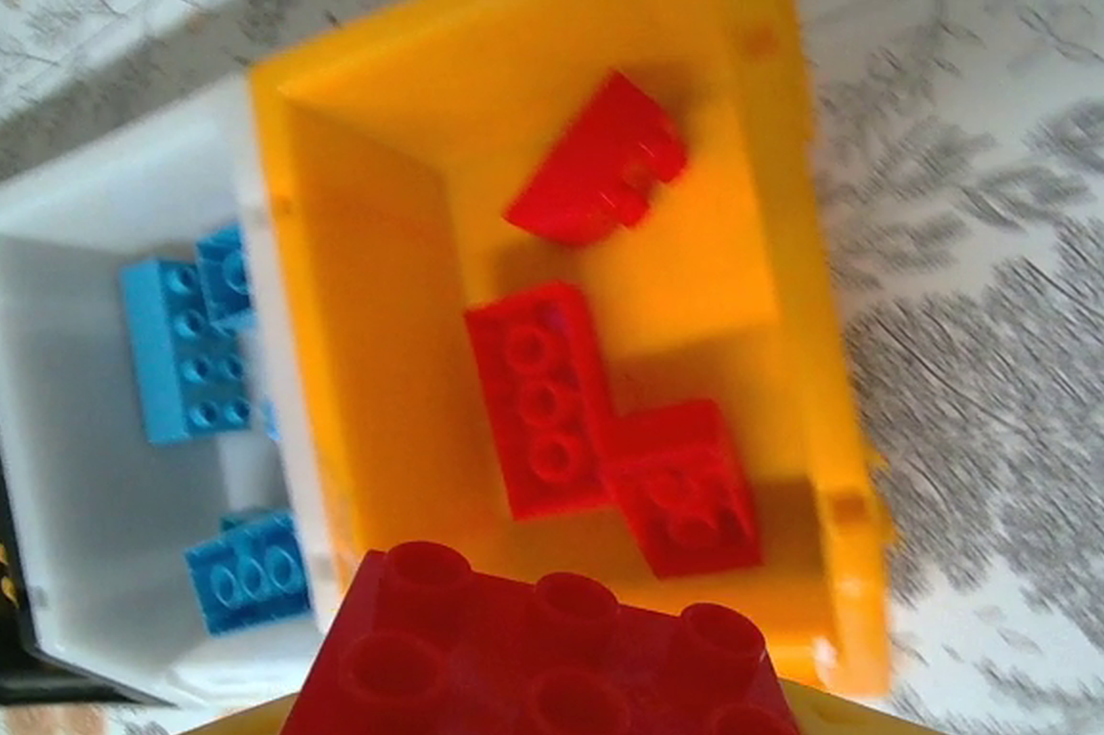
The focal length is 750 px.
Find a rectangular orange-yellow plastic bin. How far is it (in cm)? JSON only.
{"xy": [406, 123], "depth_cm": 20.0}
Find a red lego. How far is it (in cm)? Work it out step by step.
Location: (594, 182)
Edge pixels: (554, 240), (659, 106)
Span in the image = √((659 - 554)² + (240 - 106)²) = 170 px
Actual span ≈ 4.4 cm
Distance from the camera = focal length · actual span / span in the image = 750 · 4.4 / 170 = 19.4 cm
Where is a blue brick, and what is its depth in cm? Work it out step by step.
Location: (186, 362)
Edge pixels: (171, 261), (201, 434)
Span in the image = √((201 - 171)² + (434 - 261)²) = 176 px
Actual span ≈ 6.2 cm
Distance from the camera = focal length · actual span / span in the image = 750 · 6.2 / 176 = 26.4 cm
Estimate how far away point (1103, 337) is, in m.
0.183
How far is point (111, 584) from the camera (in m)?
0.247
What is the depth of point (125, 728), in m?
0.341
